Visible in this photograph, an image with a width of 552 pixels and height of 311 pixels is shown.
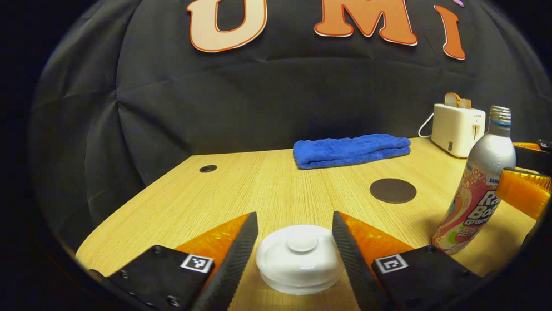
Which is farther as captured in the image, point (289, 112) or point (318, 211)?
point (289, 112)

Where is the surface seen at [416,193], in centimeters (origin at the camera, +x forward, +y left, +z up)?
(25.6, -26.4, -9.0)

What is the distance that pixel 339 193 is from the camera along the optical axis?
12.76 inches

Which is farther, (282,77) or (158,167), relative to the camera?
(158,167)

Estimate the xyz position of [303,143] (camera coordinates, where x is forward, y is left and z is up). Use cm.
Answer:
(58.2, -9.0, 4.4)

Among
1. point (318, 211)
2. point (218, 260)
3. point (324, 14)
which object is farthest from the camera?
point (324, 14)

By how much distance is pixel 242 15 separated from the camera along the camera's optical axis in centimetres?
38.9

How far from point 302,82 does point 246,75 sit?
0.573 ft

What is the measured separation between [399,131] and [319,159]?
0.364m

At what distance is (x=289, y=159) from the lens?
0.543m

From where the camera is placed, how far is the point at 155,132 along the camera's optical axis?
567mm

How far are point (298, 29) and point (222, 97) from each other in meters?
0.345

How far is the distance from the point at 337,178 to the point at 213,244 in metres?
0.337

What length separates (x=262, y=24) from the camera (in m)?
0.402

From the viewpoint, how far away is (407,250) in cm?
7.1

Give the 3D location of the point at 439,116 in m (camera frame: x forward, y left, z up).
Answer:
(0.409, -0.566, 0.144)

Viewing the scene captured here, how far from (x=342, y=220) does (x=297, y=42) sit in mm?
531

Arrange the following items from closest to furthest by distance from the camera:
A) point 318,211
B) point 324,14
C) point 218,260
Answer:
point 218,260
point 318,211
point 324,14

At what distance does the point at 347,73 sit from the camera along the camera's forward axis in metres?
0.456

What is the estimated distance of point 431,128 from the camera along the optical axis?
493 mm

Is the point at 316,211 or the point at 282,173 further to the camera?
the point at 282,173

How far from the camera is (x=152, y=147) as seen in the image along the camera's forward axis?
1.903ft

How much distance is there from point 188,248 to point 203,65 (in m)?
0.589
